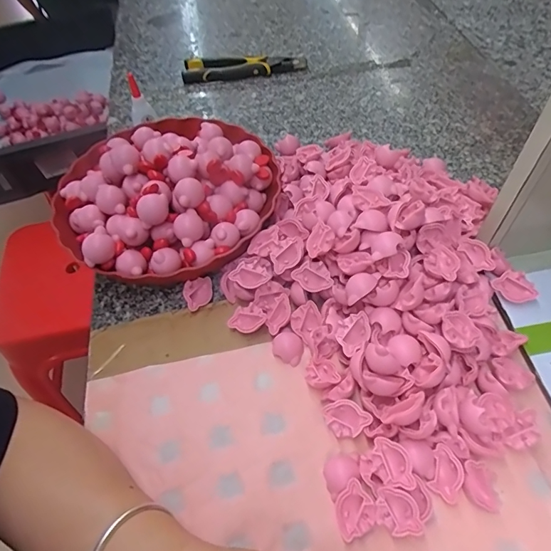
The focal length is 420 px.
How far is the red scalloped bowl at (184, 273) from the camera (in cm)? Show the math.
Opposite edges: (51, 199), (278, 197)
True span across the view ~ 24.9 cm
Span in the image = sqrt((278 - 51)**2 + (199 - 197)**2) = 227 px
Distance = focal length * true span / span in the image = 420 * 24.9 / 227 = 46.1 cm
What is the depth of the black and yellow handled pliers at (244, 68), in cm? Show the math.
Opposite edges: (182, 71), (307, 62)
True span across the view ~ 20.2 cm
Span in the image = sqrt((307 - 182)**2 + (71 - 62)**2) = 125 px
Distance = focal length * true span / span in the image = 420 * 20.2 / 125 = 67.9 cm
